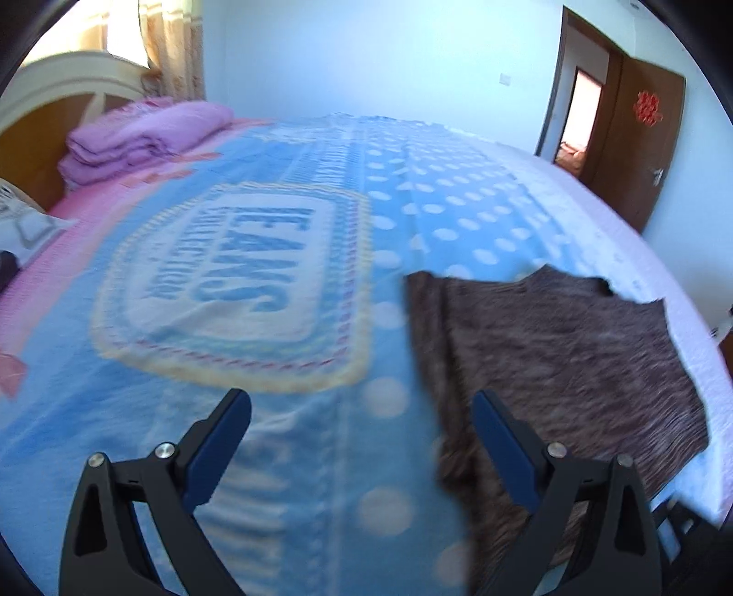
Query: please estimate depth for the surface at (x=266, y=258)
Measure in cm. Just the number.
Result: 26.1
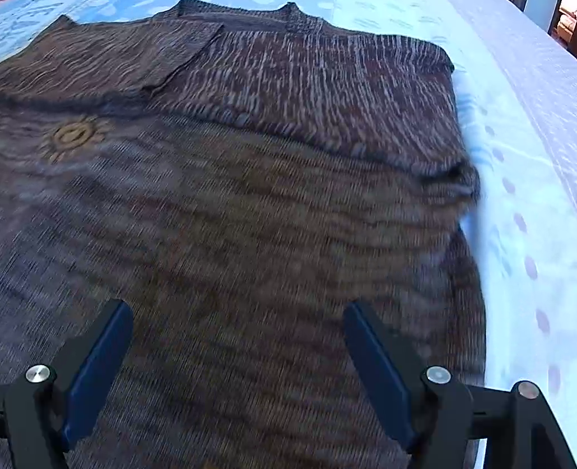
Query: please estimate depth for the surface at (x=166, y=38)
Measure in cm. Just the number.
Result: 24.9
